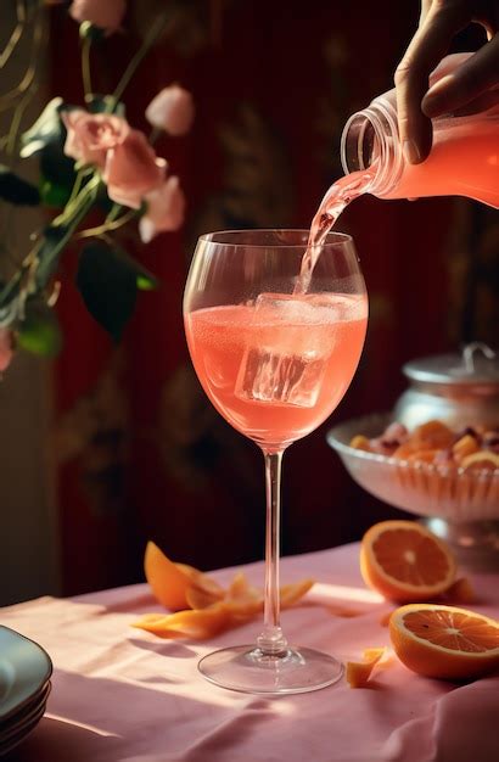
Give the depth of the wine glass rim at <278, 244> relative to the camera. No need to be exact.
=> Roughly 85 cm from the viewpoint.
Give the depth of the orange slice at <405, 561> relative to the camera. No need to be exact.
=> Roughly 95 cm from the viewpoint.
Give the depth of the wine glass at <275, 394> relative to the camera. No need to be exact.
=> Roughly 84 cm from the viewpoint.
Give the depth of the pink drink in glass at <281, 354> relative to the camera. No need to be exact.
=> Roughly 83 cm from the viewpoint.
